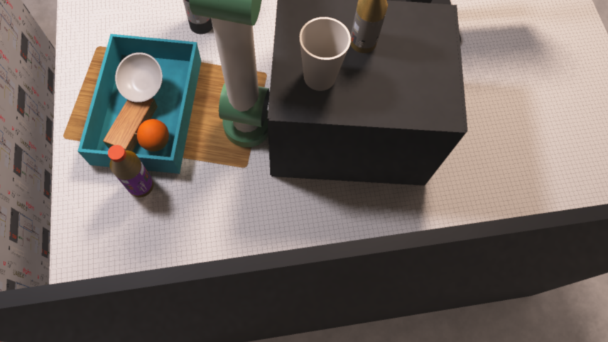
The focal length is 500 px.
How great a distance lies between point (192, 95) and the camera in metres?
1.161

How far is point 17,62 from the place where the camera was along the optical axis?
154.1 cm

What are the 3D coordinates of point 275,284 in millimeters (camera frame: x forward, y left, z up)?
(722, 40, -164)

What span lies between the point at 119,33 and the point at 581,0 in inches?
48.05

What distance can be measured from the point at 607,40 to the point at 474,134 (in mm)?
479

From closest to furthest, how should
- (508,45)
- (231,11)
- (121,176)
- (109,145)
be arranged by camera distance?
1. (231,11)
2. (121,176)
3. (109,145)
4. (508,45)

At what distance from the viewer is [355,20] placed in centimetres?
87.7

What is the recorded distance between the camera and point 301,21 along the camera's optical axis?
3.131 ft

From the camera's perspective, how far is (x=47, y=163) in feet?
5.469

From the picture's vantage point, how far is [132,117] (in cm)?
111.5

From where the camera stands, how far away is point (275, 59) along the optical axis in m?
0.919

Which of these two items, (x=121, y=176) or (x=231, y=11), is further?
(x=121, y=176)

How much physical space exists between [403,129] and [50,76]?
4.741 feet

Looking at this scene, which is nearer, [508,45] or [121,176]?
[121,176]

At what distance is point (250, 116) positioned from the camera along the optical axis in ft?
3.387

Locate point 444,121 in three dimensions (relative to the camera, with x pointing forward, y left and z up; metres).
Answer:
(0.887, -0.249, 0.088)

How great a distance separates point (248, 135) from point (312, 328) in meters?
0.819

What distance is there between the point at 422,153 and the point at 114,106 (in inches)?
27.92

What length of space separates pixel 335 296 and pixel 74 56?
0.847 meters

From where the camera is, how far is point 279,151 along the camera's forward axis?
3.256 feet

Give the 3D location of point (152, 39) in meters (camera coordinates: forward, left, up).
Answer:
(1.154, 0.350, 0.304)

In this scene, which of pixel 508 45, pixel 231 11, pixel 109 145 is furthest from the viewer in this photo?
pixel 508 45

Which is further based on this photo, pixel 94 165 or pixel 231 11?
pixel 94 165
